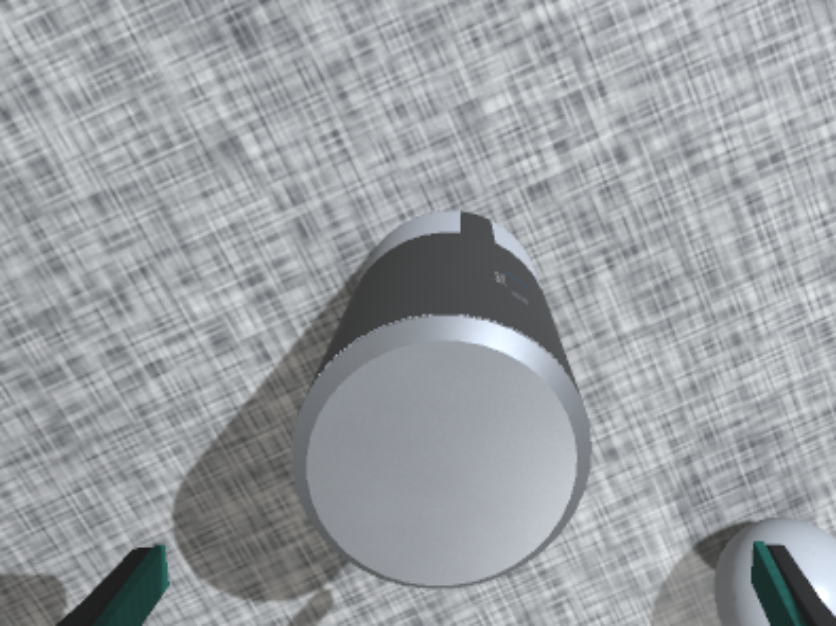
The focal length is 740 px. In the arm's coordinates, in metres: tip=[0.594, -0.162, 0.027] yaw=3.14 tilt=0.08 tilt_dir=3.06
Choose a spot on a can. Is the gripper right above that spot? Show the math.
Can: pixel (442, 412)
Going straight down, the gripper lands at: (459, 426)
Offset right in the picture ≈ -0.003 m
Offset up in the picture ≈ 0.004 m
Picture right, in the arm's axes = (cos(yaw), sin(yaw)) = (cos(3.14), sin(3.14)) = (-1.000, 0.002)
Picture up, in the arm's axes = (-sin(yaw), cos(yaw)) = (-0.002, -1.000)
Move = offset right × picture right + offset up × picture up = -0.003 × (-1.000, 0.002) + 0.004 × (-0.002, -1.000) = (0.003, -0.004) m
Goal = tip + move = (0.594, -0.162) + (0.003, -0.004) = (0.597, -0.166) m
Distance to move = √(0.003² + (-0.004)²) = 0.005 m
Lined up (within 0.02 m)? 0.005 < 0.02, so yes
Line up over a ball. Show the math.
Ball: pixel (820, 569)
Going straight down, the gripper lands at: (459, 426)
Offset right in the picture ≈ 0.126 m
Offset up in the picture ≈ -0.102 m
Picture right, in the arm's axes = (cos(yaw), sin(yaw)) = (cos(3.14), sin(3.14)) = (-1.000, 0.002)
Picture up, in the arm's axes = (-sin(yaw), cos(yaw)) = (-0.002, -1.000)
Move = offset right × picture right + offset up × picture up = 0.126 × (-1.000, 0.002) + (-0.102) × (-0.002, -1.000) = (-0.126, 0.102) m
Goal = tip + move = (0.594, -0.162) + (-0.126, 0.102) = (0.468, -0.060) m
Distance to move = √((-0.126)² + 0.102²) = 0.162 m
Lined up to begin with (within 0.02 m)? 0.162 ≥ 0.02, so no
